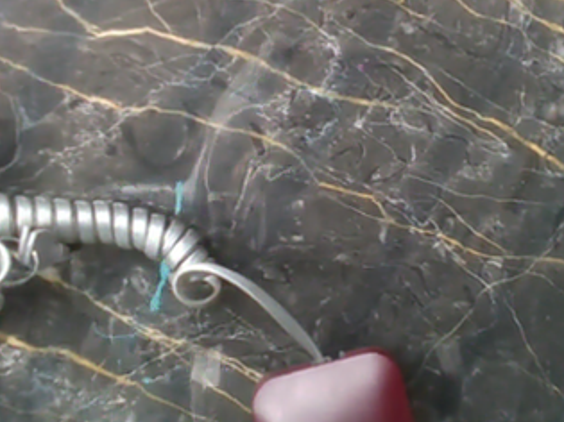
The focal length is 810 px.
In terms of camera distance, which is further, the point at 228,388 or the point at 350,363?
the point at 228,388

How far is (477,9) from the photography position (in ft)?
0.79

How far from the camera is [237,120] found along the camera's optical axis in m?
0.25

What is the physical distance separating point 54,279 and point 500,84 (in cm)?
15.0

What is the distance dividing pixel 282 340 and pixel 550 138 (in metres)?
0.11

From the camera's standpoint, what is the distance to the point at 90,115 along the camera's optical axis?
24.8 centimetres

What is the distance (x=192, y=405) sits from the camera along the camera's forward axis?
26.4cm

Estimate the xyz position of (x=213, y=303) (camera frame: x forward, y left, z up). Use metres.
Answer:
(0.258, 0.021, -0.029)

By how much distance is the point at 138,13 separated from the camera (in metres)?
0.24

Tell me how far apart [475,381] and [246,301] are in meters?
0.08

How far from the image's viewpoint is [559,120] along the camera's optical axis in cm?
24.7

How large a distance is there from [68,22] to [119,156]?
4.1 centimetres

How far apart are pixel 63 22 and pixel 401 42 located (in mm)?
100

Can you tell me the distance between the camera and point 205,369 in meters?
0.26

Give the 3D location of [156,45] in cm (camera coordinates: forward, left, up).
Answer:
(24.5, 3.7, 4.9)

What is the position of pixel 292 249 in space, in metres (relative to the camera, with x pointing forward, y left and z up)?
(0.255, -0.003, -0.012)

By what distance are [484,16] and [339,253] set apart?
85 mm

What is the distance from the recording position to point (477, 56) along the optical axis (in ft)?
0.80

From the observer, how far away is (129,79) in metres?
0.25
